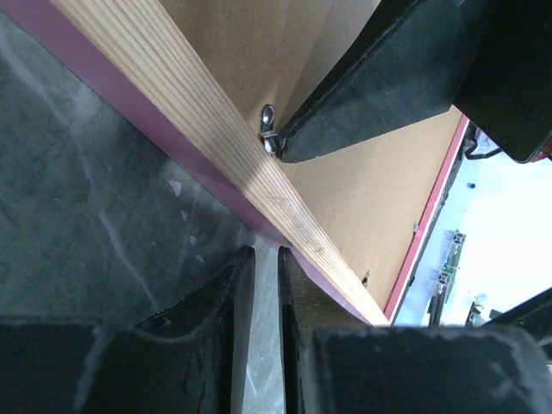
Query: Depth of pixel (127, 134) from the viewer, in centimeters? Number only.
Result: 9.2
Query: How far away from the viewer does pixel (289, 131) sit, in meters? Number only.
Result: 0.120
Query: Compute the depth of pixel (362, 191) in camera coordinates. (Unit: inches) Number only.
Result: 9.2
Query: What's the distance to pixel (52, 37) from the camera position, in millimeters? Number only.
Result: 66
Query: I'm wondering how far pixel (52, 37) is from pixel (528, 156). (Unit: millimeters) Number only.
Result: 144
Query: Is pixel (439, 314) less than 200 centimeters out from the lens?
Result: Yep.
